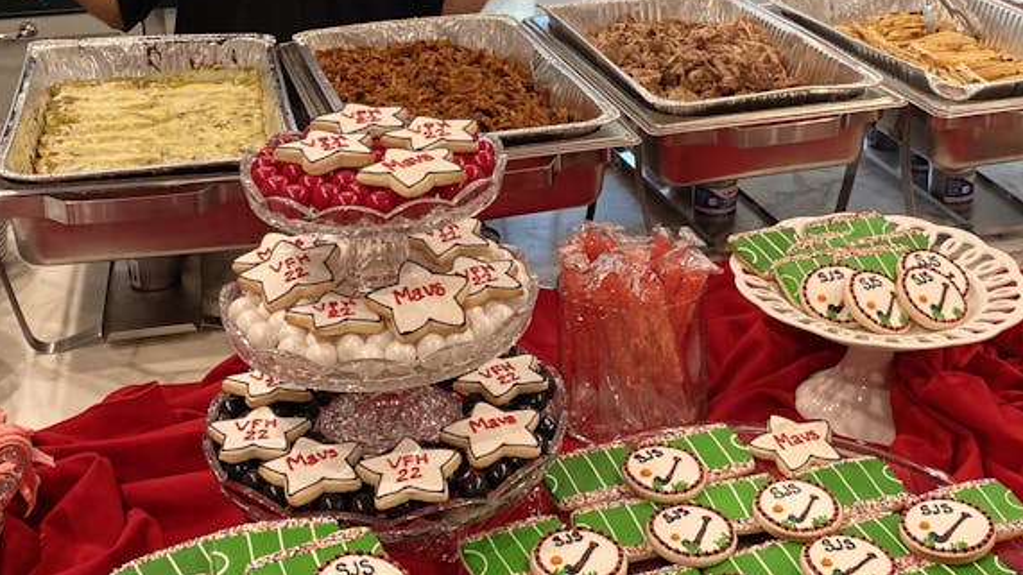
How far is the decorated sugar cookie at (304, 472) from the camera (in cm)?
118.8
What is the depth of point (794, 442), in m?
1.372
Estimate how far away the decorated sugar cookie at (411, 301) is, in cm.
119.3
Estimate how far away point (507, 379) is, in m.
1.317
